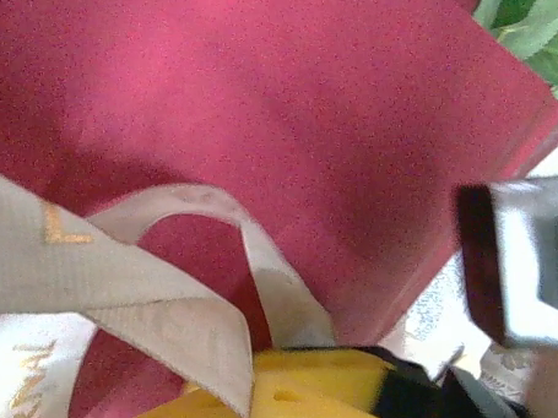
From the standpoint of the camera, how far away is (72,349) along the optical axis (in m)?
0.12

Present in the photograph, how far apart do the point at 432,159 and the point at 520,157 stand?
0.223ft

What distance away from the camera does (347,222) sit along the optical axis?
174 mm

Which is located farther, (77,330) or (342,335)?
(342,335)

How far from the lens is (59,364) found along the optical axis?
11.6cm

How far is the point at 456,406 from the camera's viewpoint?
0.446 ft

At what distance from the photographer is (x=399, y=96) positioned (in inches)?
6.30

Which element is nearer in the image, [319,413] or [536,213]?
[319,413]

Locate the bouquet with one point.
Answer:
(334, 76)

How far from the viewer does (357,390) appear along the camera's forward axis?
5.77 inches

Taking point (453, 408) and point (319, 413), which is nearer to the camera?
point (319, 413)

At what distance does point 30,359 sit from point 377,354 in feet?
0.35

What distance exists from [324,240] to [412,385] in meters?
0.06

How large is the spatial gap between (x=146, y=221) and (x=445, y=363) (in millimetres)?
489

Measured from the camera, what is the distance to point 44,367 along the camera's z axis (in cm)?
11.3

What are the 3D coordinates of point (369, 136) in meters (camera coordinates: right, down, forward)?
(0.029, -0.024, 0.160)

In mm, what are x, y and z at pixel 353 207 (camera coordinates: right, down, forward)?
(26, 0, 172)

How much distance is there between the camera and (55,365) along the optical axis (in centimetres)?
11.5
